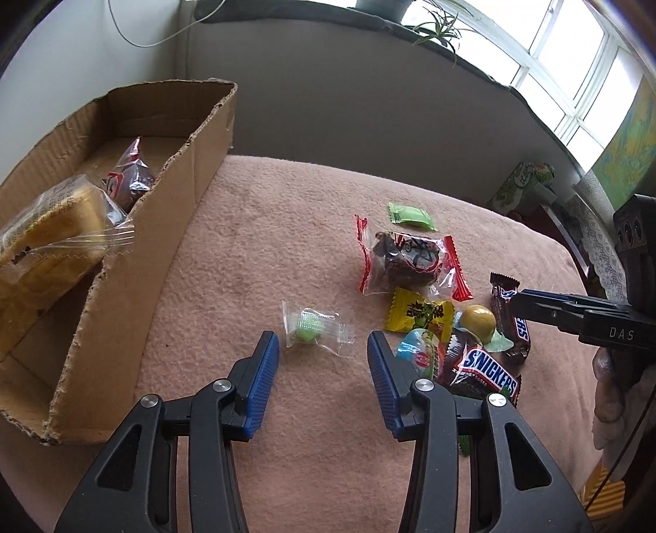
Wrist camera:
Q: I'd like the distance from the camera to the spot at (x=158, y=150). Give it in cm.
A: 17.9 cm
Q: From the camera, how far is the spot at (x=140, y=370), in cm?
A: 9.6 cm
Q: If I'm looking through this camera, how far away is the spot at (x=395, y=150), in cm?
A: 64.7 cm
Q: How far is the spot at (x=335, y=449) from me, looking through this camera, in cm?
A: 10.2 cm
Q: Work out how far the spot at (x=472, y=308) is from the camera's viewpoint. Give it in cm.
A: 15.3 cm
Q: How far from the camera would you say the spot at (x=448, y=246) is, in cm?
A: 17.6 cm
